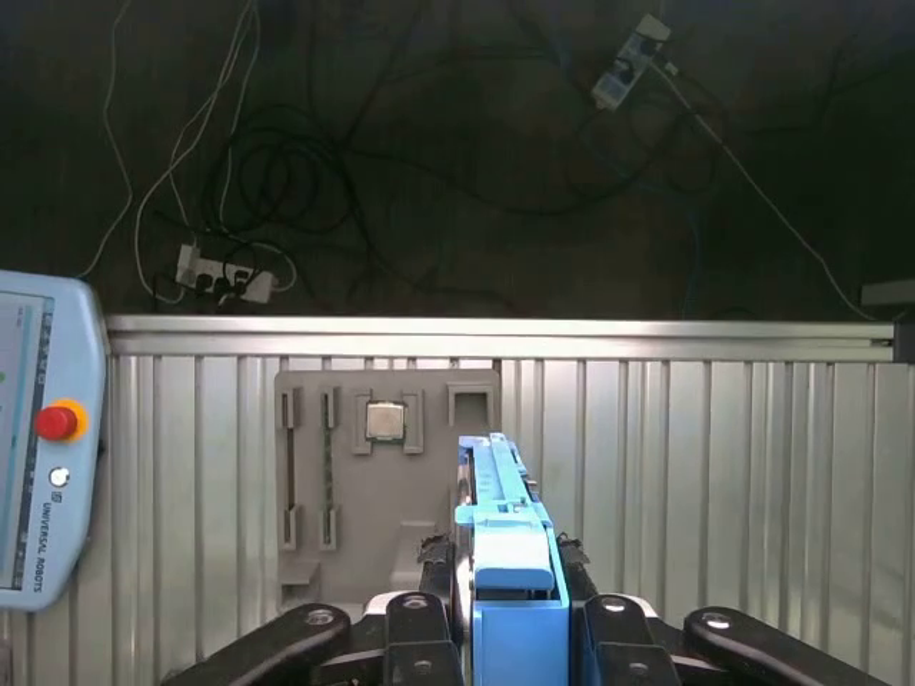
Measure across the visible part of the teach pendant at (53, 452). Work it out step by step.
Real size ≈ 28.4 cm
Opposite edges: (53, 277), (53, 600)
Size in the image = 600 - 277 = 323 px
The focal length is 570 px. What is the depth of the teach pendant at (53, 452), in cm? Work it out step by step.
Distance = focal length × real size / size in the image = 570 × 28.4 / 323 = 50.1 cm
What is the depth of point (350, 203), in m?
1.351
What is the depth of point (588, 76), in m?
1.343
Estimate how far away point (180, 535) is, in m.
0.527
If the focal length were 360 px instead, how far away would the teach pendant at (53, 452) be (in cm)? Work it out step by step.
Distance = focal length × real size / size in the image = 360 × 28.4 / 323 = 31.7 cm
